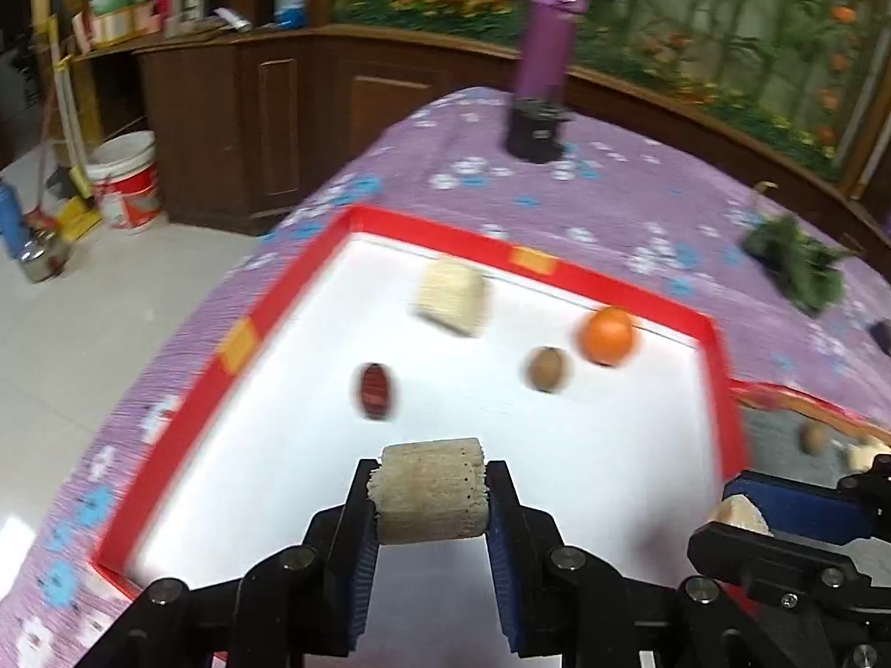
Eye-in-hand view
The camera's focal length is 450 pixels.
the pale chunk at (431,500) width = 2.7 centimetres
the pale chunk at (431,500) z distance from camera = 10.0 centimetres
